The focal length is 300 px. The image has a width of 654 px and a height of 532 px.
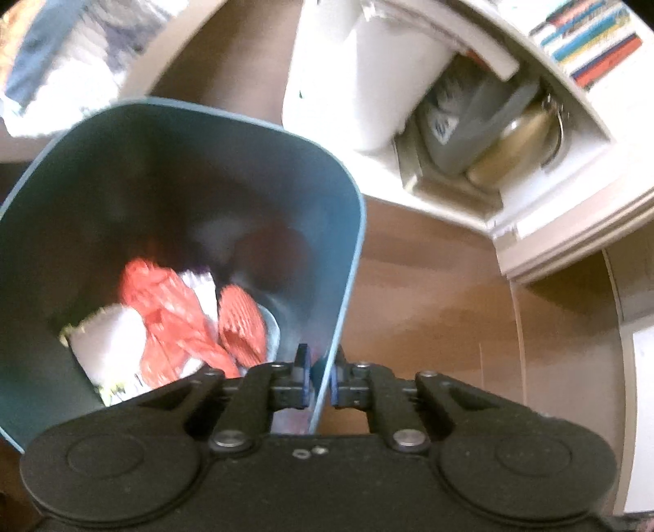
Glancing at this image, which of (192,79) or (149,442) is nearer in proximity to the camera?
(149,442)

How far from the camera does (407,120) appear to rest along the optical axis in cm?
56.0

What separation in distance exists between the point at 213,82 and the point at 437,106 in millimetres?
459

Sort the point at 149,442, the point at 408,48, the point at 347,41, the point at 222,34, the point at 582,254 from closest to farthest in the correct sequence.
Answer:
the point at 149,442 < the point at 408,48 < the point at 347,41 < the point at 582,254 < the point at 222,34

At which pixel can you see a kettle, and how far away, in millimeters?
(522, 139), 434 millimeters

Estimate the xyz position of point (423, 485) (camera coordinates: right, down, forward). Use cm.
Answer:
(1.9, 3.6, 4.3)

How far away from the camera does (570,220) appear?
44.6 cm

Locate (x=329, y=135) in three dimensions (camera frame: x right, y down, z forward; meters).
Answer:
(0.023, -0.282, 0.550)

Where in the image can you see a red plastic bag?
(172, 303)

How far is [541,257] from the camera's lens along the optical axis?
1.730 feet

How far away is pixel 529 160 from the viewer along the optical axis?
0.469m

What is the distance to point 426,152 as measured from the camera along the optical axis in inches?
21.03

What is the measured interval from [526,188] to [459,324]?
0.327 m

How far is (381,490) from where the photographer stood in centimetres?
4.3

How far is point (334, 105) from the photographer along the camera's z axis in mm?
497

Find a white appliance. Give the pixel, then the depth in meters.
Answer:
(359,77), 0.423 meters

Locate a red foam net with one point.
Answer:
(241, 323)

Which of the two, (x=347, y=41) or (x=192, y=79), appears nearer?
(x=347, y=41)

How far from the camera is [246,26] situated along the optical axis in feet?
2.074

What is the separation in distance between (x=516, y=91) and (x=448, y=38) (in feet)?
0.455

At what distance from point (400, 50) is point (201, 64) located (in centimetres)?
45.2
